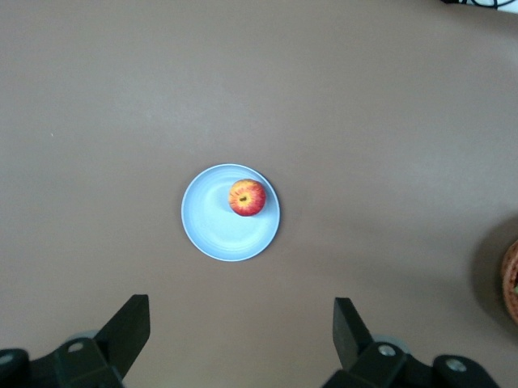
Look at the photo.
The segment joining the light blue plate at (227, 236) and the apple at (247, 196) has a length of 117 mm.
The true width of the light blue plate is 201 mm.
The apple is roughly 71 mm across.
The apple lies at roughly 592 mm from the camera.
